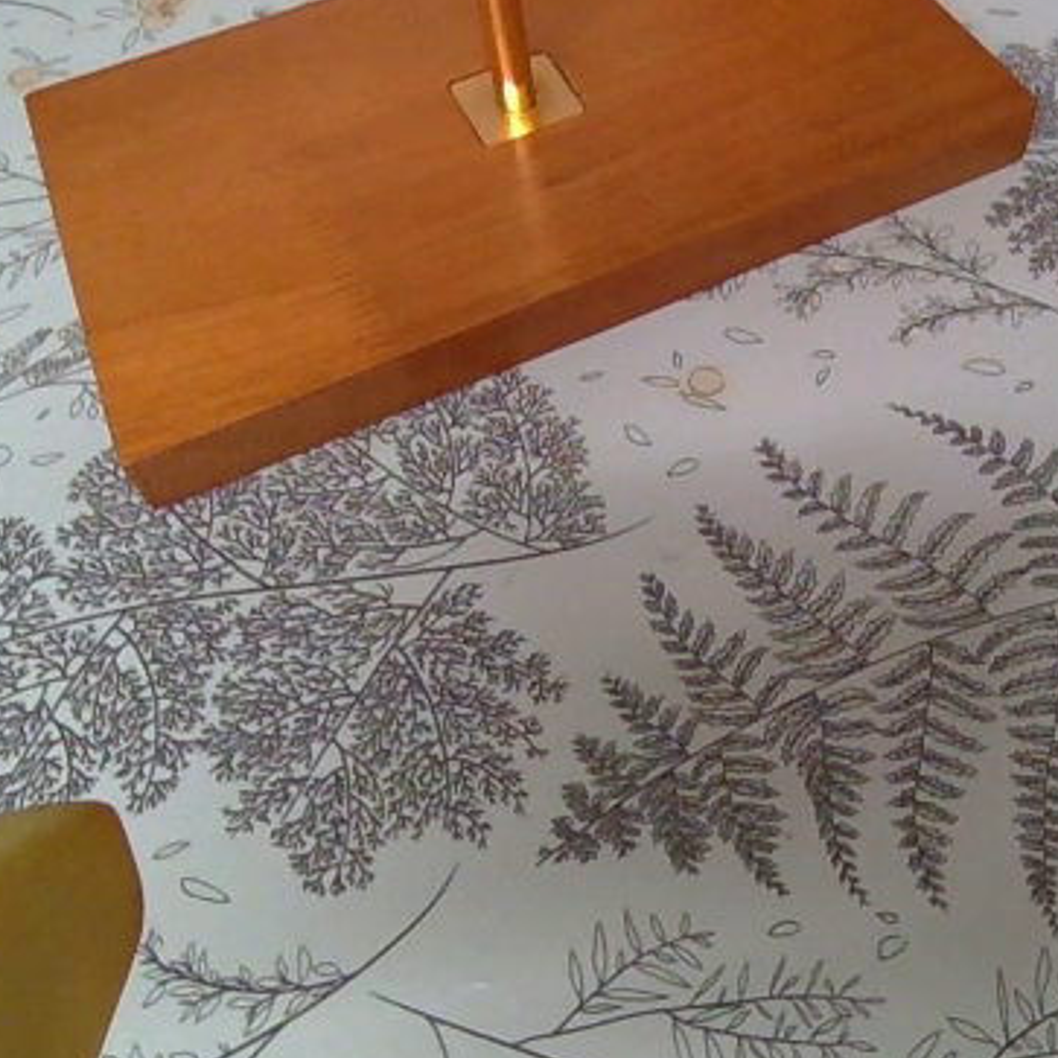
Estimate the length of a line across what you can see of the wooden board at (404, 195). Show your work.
Real size ≈ 21.0 cm
Endpoints: (80, 304), (948, 14)
Apparent size = √((948 - 80)² + (304 - 14)²) = 915 px
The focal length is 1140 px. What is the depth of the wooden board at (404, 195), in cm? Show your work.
Depth = focal length × real size / apparent size = 1140 × 21.0 / 915 = 26.2 cm
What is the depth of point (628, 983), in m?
0.18
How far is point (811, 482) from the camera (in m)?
0.23
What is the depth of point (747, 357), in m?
0.24
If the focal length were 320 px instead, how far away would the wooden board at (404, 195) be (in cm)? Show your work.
Depth = focal length × real size / apparent size = 320 × 21.0 / 915 = 7.3 cm
